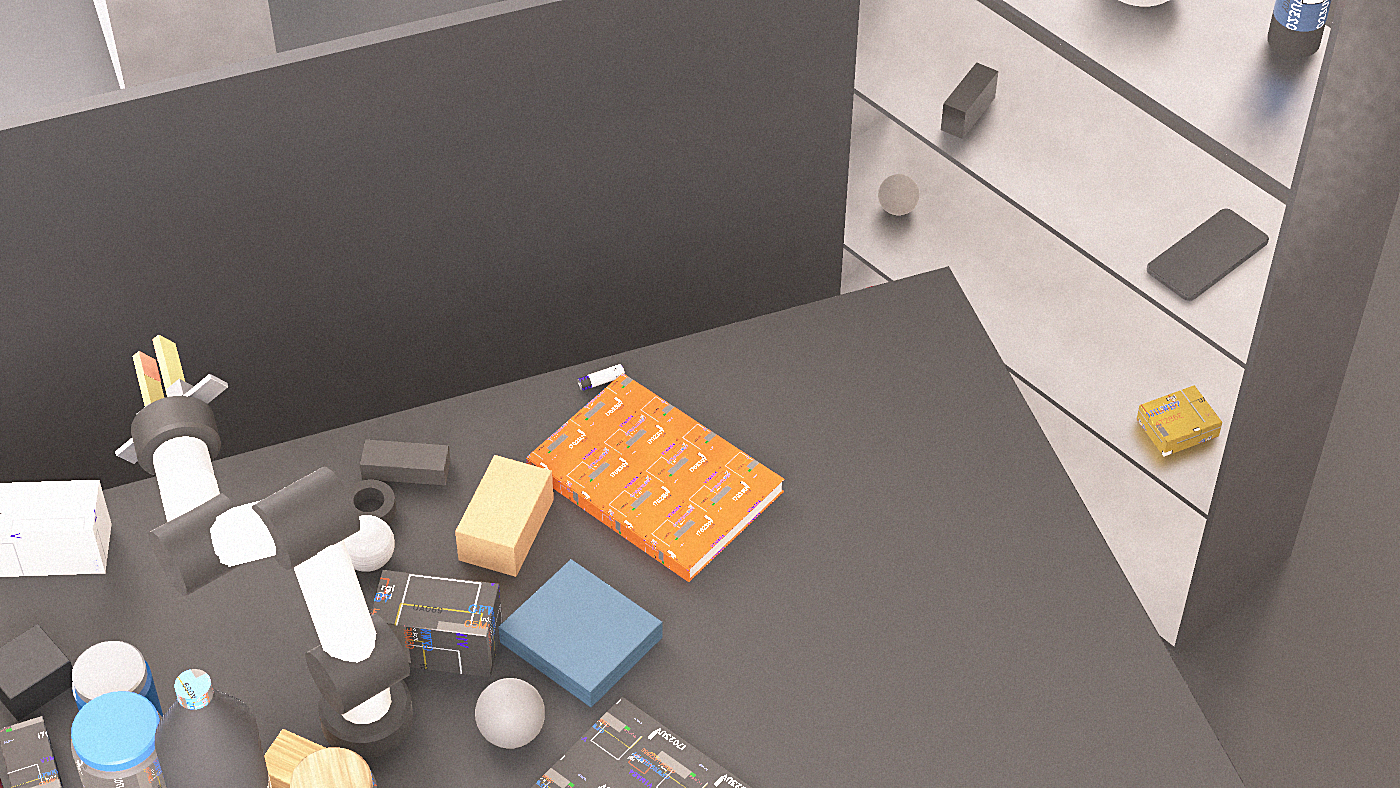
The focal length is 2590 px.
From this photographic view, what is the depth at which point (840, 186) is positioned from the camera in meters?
3.215

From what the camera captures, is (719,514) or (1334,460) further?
(1334,460)

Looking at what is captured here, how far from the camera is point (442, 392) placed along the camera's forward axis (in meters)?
3.243

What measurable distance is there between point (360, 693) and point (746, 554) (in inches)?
17.58

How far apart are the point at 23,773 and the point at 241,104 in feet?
2.528

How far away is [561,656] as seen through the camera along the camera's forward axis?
8.267 ft

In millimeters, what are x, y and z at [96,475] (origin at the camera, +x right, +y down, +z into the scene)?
(-732, 99, 3136)

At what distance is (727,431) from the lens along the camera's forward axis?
2.740m

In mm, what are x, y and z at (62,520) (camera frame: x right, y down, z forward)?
(-633, 126, 2567)

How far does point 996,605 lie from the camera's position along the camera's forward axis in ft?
8.518

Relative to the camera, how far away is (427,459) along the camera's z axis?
268.1 centimetres

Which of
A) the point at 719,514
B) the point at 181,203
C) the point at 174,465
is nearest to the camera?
the point at 174,465

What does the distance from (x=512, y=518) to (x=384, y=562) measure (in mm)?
136

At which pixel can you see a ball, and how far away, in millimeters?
(510, 713), 2439 millimeters

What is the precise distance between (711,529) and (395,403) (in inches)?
28.59

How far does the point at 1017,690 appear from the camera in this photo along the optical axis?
8.303ft

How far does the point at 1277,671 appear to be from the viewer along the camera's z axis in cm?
344.4

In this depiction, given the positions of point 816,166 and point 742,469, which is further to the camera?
point 816,166
